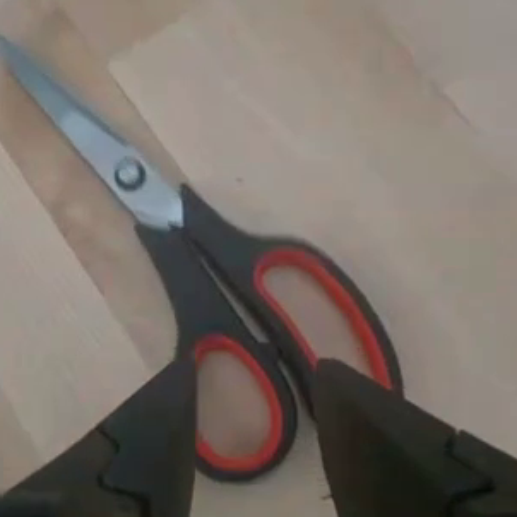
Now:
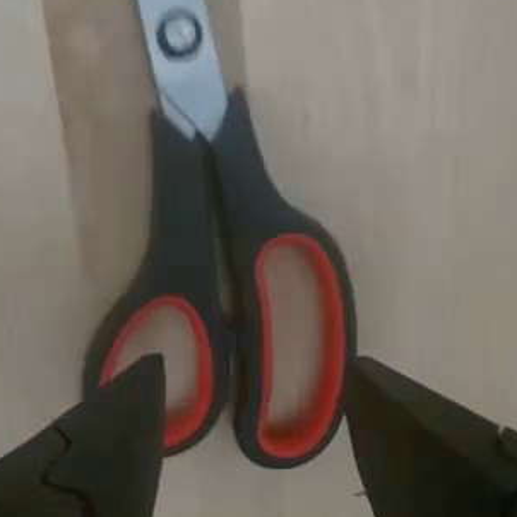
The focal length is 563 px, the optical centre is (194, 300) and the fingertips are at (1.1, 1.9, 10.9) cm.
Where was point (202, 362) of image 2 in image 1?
[264, 389]
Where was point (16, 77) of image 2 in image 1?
[44, 254]
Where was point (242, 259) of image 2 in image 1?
[248, 292]
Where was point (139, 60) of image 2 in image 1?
[113, 202]
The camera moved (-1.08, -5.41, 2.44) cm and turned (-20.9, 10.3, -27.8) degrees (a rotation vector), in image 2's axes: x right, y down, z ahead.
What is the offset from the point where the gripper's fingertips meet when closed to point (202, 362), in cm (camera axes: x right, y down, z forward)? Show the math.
In image 1: (264, 389)
Lens distortion: small
Without the rotation = (264, 389) rotated by (20.9, -10.3, 27.8) degrees = (165, 187)
Parallax in y = 187 - 362 = -175 px
Pixels from centre = 187 - 300 = -113 px
Depth = (focal length · move down - pixels from centre · move ahead) / parallax = (563 · (-5.41) - (-113) · 2.44) / (-175) = (-3045.83 - (-275.72)) / (-175) = -2770.11 / (-175) = 15.8 cm
Right of the camera = (x - centre x) · depth / focal length = (202 - 194) · 15.8 / 563 = 0.2 cm
Down from the camera = (y - centre y) · depth / focal length = (362 - 300) · 15.8 / 563 = 1.7 cm
From the fingertips = (right, down, depth) - fingertips = (0.2, 1.7, 15.8) - (1.1, 1.9, 10.9) = (-0.9, -0.2, 4.9) cm
Between the fingers? no
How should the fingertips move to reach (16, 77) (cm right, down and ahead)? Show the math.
In image 1: (44, 254)
Lens distortion: small
Without the rotation = (44, 254) rotated by (20.9, -10.3, 27.8) degrees = (7, -82)
Parallax in y = -82 - 77 = -159 px
Pixels from centre = -82 - 300 = -382 px
Depth = (focal length · move down - pixels from centre · move ahead) / parallax = (563 · (-5.41) - (-382) · 2.44) / (-159) = (-3045.83 - (-932.08)) / (-159) = -2113.75 / (-159) = 13.3 cm
Right of the camera = (x - centre x) · depth / focal length = (16 - 194) · 13.3 / 563 = -4.2 cm
Down from the camera = (y - centre y) · depth / focal length = (77 - 300) · 13.3 / 563 = -5.3 cm
From the fingertips = (right, down, depth) - fingertips = (-4.2, -5.3, 13.3) - (1.1, 1.9, 10.9) = (-5.3, -7.2, 2.4) cm
Between the fingers? no
